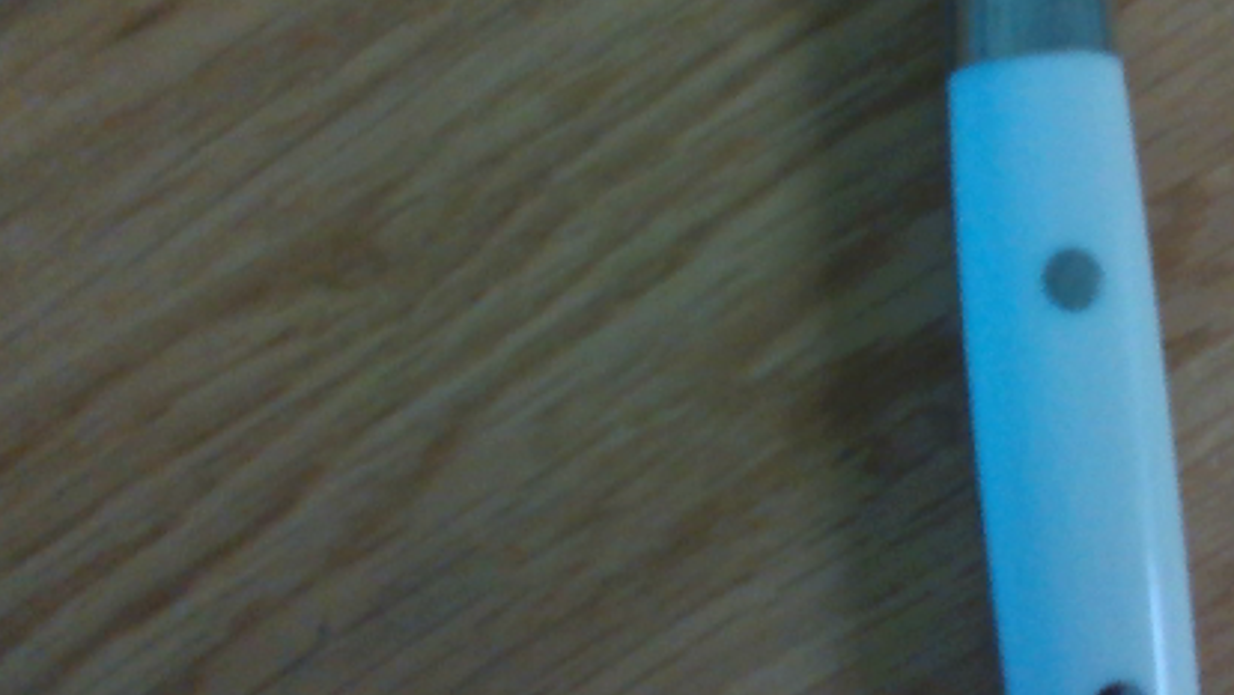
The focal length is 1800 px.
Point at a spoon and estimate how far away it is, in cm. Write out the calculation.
Pixel: (1086, 499)
Endpoints: (979, 491), (1175, 469)
Apparent size = sqrt((1175 - 979)**2 + (491 - 469)**2) = 197 px
Physical size ~ 1.5 cm
Distance = focal length * physical size / apparent size = 1800 * 1.5 / 197 = 13.7 cm
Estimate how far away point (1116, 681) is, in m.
0.14
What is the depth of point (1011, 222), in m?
0.14
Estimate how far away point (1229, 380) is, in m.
0.16
